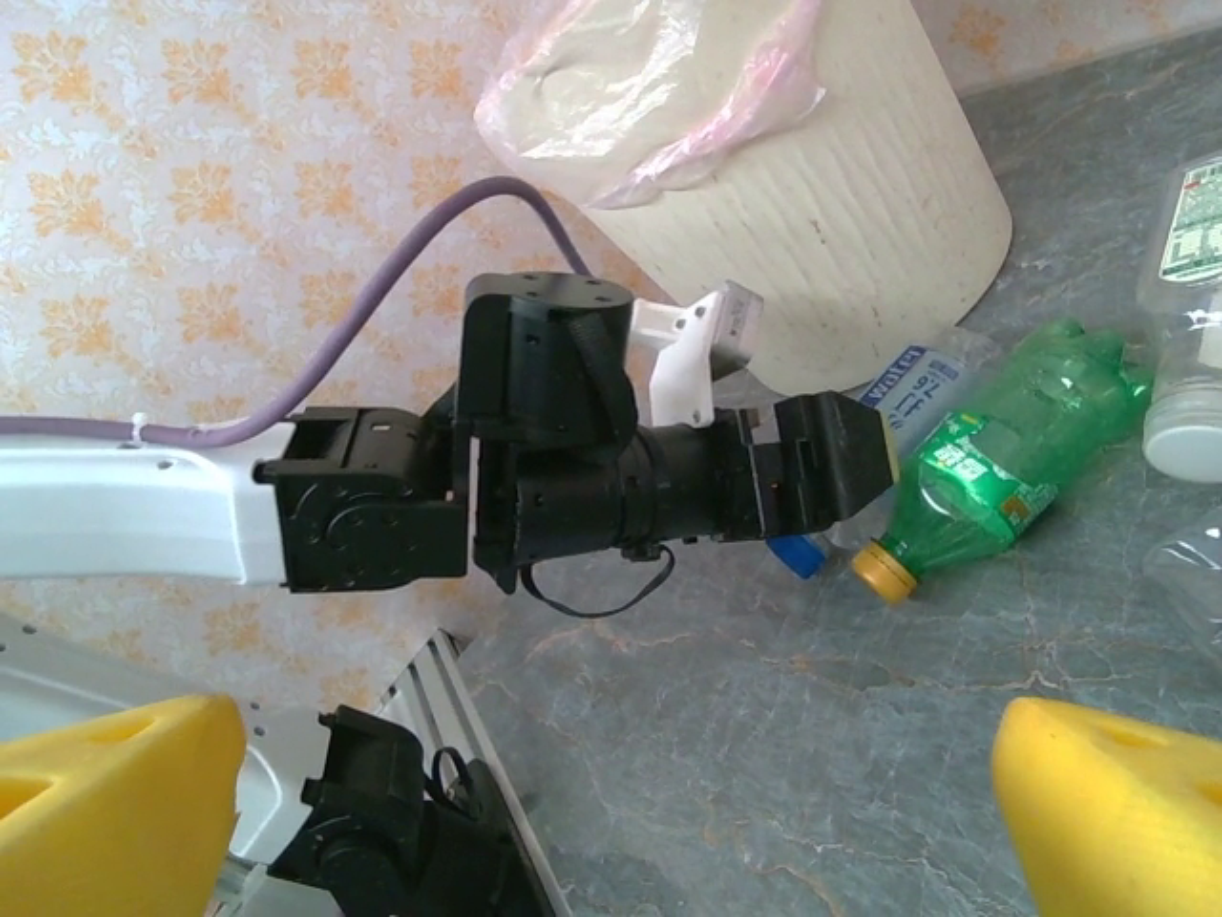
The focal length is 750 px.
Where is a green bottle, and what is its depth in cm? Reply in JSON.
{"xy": [1066, 396], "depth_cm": 33.2}
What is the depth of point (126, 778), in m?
0.073
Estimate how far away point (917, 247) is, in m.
0.456
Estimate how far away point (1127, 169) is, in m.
0.472
